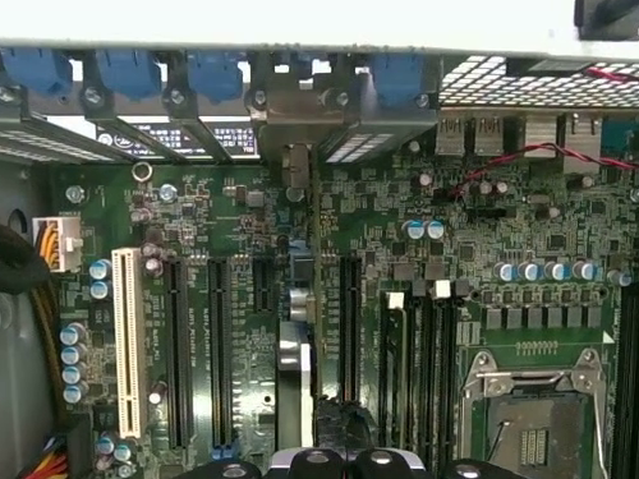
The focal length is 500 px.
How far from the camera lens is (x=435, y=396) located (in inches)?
9.69

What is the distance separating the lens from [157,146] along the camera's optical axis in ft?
0.608

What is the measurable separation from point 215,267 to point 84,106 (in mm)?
120

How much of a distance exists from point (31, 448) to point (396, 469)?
186mm

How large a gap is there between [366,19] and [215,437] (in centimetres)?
20.8

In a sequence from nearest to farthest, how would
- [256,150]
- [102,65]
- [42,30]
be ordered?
[42,30], [102,65], [256,150]

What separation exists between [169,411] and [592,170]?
220 mm

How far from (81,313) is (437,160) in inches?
7.14

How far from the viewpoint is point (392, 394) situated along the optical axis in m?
0.244

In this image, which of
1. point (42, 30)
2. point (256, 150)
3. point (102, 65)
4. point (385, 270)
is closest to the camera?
point (42, 30)

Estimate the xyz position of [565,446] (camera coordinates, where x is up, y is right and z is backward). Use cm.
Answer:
(-10.6, 12.6, -25.2)

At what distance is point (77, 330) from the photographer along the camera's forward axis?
0.740 ft

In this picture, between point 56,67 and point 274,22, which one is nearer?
point 274,22

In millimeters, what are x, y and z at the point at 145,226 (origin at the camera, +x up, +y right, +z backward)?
(6, -80, -232)

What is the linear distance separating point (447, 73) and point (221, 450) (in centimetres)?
19.1

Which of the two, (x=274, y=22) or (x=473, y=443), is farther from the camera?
(x=473, y=443)

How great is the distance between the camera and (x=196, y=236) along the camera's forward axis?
234 millimetres

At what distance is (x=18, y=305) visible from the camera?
211 millimetres

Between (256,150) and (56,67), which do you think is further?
(256,150)

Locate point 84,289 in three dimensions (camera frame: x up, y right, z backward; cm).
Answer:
(-2.3, -10.8, -22.9)

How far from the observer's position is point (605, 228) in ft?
0.824

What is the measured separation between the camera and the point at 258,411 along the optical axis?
24.0 centimetres

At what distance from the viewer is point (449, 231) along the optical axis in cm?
24.4
